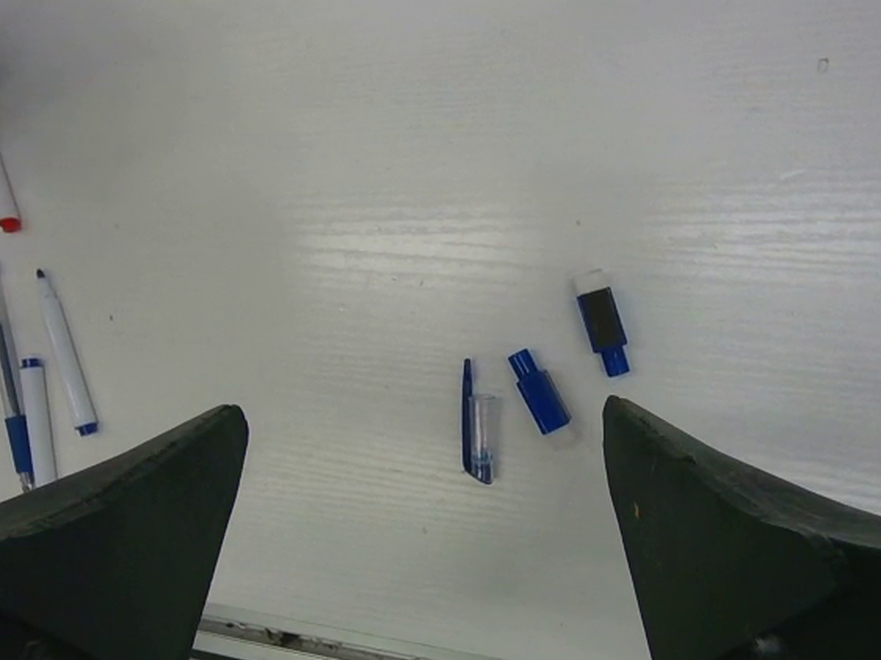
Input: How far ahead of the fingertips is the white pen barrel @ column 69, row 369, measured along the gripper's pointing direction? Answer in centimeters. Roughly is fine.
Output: about 11 cm
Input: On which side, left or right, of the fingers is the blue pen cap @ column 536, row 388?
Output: right
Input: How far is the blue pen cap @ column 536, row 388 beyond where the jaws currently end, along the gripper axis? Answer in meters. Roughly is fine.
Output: about 0.06 m
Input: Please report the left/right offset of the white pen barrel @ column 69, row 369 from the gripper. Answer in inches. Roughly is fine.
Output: left by 7 in
